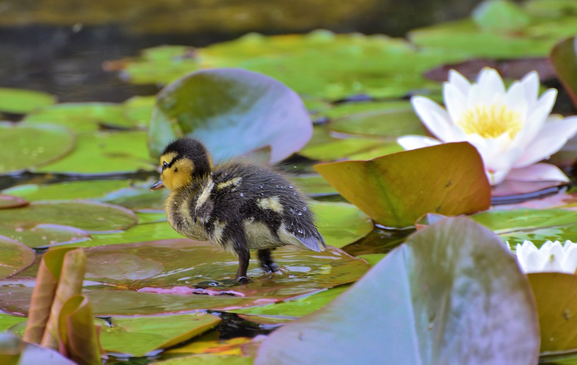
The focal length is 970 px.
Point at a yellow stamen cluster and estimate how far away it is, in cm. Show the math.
Position in the image: (490, 121)
Edges: (457, 121), (521, 122)
Apparent size = √((521 − 457)² + (122 − 121)²) = 64 px
Physical size ≈ 5.5 cm
Depth = focal length × physical size ÷ apparent size = 970 × 5.5 ÷ 64 = 83.4 cm
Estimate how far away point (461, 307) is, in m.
0.535
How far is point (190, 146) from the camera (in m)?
0.723
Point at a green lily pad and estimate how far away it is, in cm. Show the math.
Position in the image: (423, 307)
Edges: (261, 344), (529, 287)
Apparent size = √((529 − 261)² + (344 − 287)²) = 274 px
Physical size ≈ 15.4 cm
Depth = focal length × physical size ÷ apparent size = 970 × 15.4 ÷ 274 = 54.5 cm
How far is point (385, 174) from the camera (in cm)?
69.8
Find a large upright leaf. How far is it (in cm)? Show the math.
Position in the image: (413, 184)
Edges: (314, 168), (487, 182)
Apparent size = √((487 − 314)² + (182 − 168)²) = 174 px
Physical size ≈ 12.7 cm
Depth = focal length × physical size ÷ apparent size = 970 × 12.7 ÷ 174 = 70.8 cm
